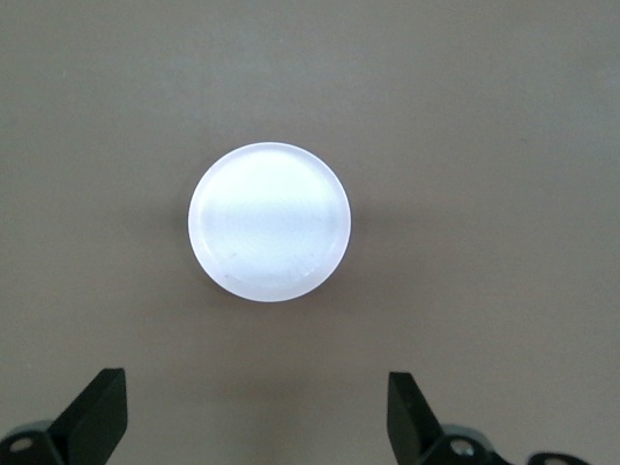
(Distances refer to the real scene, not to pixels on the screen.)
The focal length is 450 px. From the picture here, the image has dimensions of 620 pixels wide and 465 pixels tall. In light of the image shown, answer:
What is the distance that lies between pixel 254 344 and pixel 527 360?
0.355 m

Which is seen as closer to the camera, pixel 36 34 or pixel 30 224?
pixel 36 34

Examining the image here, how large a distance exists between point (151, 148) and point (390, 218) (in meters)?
0.292

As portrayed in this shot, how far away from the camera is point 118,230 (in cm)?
51.3

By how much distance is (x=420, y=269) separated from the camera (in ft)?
1.833

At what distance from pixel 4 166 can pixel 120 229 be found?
147 millimetres

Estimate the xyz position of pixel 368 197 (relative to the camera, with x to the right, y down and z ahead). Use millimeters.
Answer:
(70, -41, 535)

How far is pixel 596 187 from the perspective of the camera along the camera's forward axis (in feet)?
1.844

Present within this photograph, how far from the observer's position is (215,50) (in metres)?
0.486

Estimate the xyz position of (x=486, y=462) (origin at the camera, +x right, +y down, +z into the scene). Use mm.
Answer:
(40, 52, 103)

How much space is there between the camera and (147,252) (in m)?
0.521

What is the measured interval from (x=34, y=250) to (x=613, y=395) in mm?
763

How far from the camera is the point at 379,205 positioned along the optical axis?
0.538 metres

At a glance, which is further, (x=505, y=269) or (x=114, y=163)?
(x=505, y=269)

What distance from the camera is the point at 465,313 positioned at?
1.888ft

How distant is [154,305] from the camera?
0.534 m

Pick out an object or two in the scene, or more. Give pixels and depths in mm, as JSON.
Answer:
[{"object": "pink plate", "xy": [269, 222], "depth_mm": 525}]
